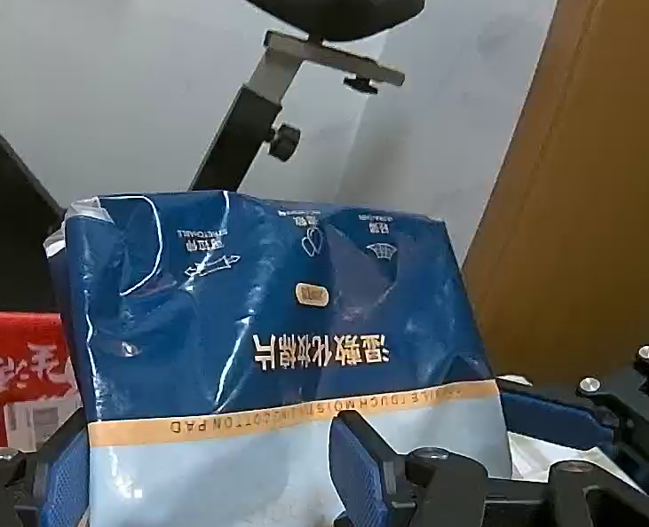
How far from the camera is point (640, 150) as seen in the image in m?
0.69

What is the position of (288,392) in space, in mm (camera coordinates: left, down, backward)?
(9, 33, -168)

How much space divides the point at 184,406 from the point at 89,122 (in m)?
1.11

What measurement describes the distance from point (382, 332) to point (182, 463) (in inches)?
2.93

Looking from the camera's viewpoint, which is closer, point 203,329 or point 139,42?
point 203,329

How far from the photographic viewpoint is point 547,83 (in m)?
0.68

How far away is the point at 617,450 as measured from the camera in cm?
20.1

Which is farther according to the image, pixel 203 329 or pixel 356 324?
pixel 356 324

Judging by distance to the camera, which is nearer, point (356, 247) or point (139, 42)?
point (356, 247)

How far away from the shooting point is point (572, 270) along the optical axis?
743 mm

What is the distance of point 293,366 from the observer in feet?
0.56

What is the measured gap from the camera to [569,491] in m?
0.09

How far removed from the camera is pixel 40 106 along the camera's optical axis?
43.61 inches

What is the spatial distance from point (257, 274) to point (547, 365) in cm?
70.3

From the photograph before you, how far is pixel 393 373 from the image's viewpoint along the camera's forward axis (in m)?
0.19

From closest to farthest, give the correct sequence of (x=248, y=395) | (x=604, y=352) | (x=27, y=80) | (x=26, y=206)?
(x=248, y=395) < (x=604, y=352) < (x=26, y=206) < (x=27, y=80)

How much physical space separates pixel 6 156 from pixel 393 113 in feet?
2.14

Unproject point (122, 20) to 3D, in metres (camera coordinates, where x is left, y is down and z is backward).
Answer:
(0.349, -0.437, -1.088)

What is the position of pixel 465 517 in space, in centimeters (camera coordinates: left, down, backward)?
(-2.0, 3.5, -8.5)

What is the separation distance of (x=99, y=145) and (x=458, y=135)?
64.9cm

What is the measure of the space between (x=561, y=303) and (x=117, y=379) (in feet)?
2.30

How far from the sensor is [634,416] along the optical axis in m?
0.19

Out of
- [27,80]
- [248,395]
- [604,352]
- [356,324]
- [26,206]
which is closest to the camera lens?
[248,395]
